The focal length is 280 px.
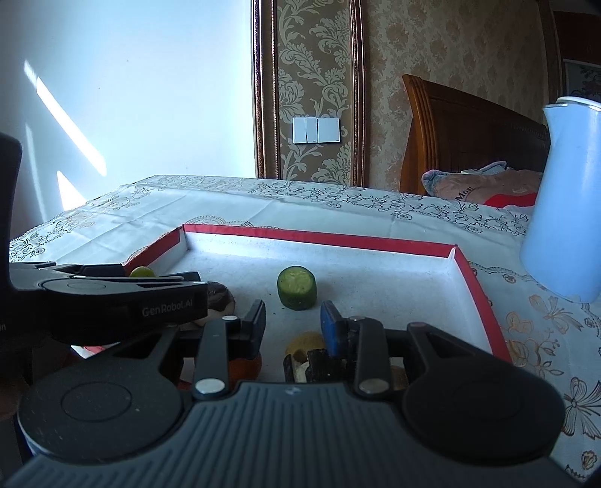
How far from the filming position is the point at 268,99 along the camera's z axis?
2.683 ft

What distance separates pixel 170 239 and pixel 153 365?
0.268 metres

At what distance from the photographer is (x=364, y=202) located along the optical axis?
1.621 feet

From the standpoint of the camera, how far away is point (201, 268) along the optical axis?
0.295 meters

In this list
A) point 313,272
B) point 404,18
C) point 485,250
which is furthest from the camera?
point 404,18

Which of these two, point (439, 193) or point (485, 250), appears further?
point (439, 193)

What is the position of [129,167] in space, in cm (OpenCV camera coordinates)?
(-55.8, -24.2, 82.7)

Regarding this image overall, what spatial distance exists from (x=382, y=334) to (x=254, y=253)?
0.241m

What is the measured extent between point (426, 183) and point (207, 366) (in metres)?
1.105

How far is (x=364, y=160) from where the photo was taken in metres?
1.071

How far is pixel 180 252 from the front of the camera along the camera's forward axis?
0.319 metres

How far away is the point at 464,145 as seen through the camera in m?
1.088

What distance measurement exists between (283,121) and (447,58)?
95.8cm

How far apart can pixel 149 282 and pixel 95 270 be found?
0.093 meters

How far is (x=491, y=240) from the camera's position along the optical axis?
33.9 centimetres

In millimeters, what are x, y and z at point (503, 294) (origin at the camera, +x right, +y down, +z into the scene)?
(223, 60, 229)

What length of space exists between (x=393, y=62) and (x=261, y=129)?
25.89 inches

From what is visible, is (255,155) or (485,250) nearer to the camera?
(485,250)

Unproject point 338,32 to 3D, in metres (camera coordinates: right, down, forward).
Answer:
(0.166, -0.733, 0.794)

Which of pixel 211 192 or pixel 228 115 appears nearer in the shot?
pixel 211 192

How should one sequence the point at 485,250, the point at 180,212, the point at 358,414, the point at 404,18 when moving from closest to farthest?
the point at 358,414, the point at 485,250, the point at 180,212, the point at 404,18

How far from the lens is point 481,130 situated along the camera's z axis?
112.8 cm

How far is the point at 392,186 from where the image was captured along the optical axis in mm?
1172
